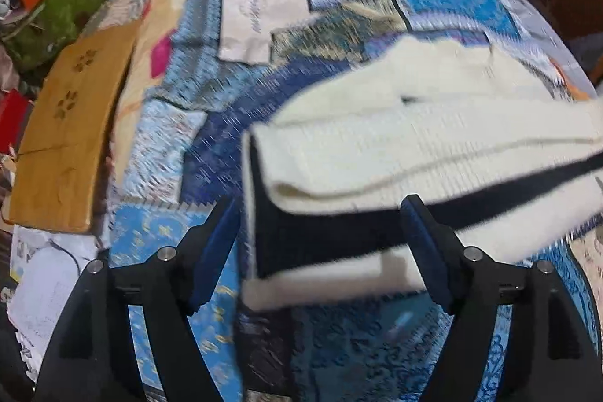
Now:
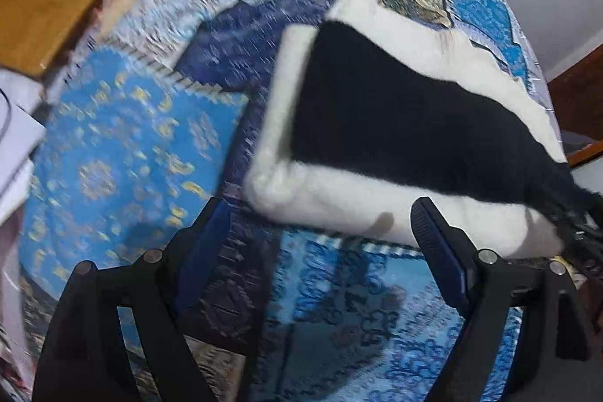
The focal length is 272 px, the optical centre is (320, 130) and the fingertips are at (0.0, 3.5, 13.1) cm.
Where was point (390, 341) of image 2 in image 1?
[393, 371]
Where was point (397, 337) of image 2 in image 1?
[399, 367]
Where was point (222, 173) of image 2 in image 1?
[238, 272]
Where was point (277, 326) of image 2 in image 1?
[302, 373]
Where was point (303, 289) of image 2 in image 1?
[315, 343]
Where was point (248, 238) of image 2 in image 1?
[267, 314]
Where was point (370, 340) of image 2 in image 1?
[375, 373]
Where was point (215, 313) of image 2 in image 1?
[261, 371]
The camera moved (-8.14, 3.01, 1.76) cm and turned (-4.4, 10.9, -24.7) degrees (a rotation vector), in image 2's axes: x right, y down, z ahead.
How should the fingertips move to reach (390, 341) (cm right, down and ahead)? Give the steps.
In image 1: (393, 371)
Lens distortion: too large to triangulate
Estimated depth ~ 11.2 cm
Right of the camera ~ 3.8 cm
Down from the camera ~ 11.6 cm
From the fingertips = (right, down, depth) - fingertips = (3.8, 11.6, 11.2) - (0.0, 3.5, 13.1) = (3.8, 8.1, -1.9) cm
Would the fingertips close on that exact spot? no
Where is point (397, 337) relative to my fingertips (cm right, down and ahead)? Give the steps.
In image 1: (399, 367)
Lens distortion: too large to triangulate
Estimated depth ~ 11.4 cm
Right of the camera ~ 4.3 cm
Down from the camera ~ 11.6 cm
From the fingertips = (right, down, depth) - fingertips = (4.3, 11.6, 11.4) - (0.0, 3.5, 13.1) = (4.3, 8.1, -1.7) cm
Would the fingertips close on that exact spot? no
